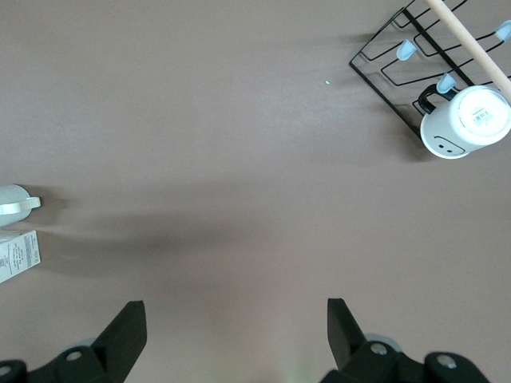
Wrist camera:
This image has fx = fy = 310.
Find the depth of the white cup located at (x=469, y=123). 0.429 meters.
alignment move for the white cup located at (x=469, y=123)? Right: 0.310 meters; up: 0.126 meters.
